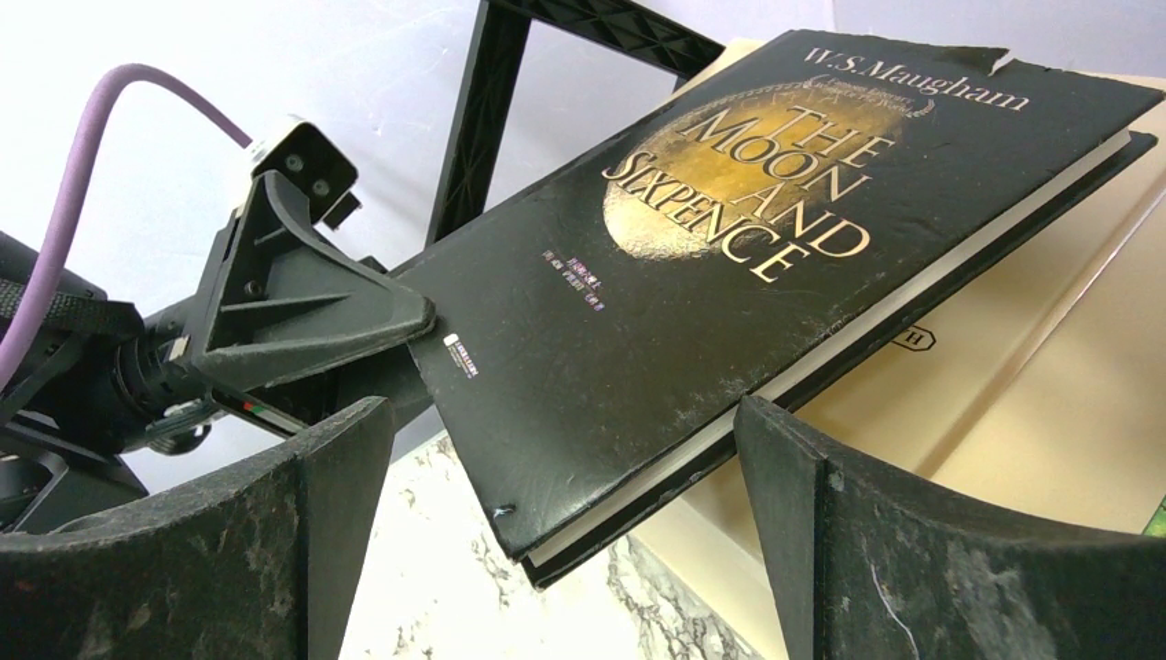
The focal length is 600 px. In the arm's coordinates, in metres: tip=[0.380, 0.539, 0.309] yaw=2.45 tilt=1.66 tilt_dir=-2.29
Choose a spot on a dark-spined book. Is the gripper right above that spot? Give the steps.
Dark-spined book: at (730, 250)
Where the gripper would land: (570, 424)
Gap right in the picture ≈ 0.051 m
Gap up in the picture ≈ 0.048 m
Picture right, in the arm's axes = (cos(yaw), sin(yaw)) = (cos(2.45), sin(2.45)) = (-0.770, 0.638)
Picture up, in the arm's axes = (-sin(yaw), cos(yaw)) = (-0.638, -0.770)
Move = gap right × picture right + gap up × picture up = 0.051 × (-0.770, 0.638) + 0.048 × (-0.638, -0.770) = (-0.070, -0.004) m
New position = tip + move = (0.380, 0.539) + (-0.070, -0.004) = (0.310, 0.535) m
Length of the move = √((-0.070)² + (-0.004)²) = 0.070 m
Lined up (within 0.02 m)? 0.070 ≥ 0.02, so no
